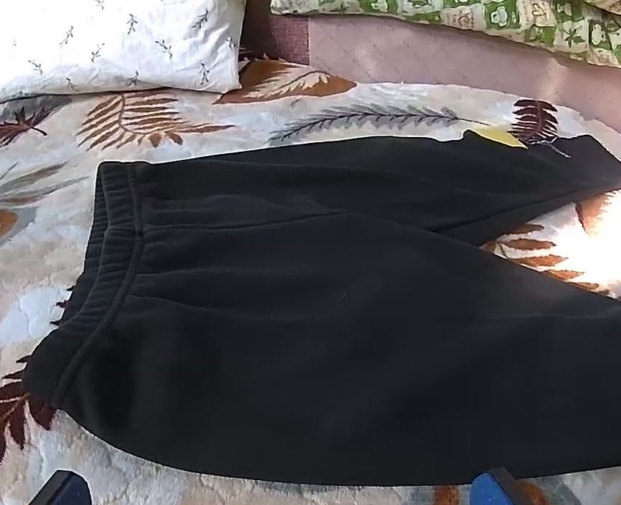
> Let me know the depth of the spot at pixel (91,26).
approx. 0.421 meters
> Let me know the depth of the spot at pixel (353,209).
approx. 0.307 meters
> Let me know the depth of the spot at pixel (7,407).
approx. 0.180 meters
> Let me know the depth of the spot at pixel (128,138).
approx. 0.398 meters
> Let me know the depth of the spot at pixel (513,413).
approx. 0.196 meters
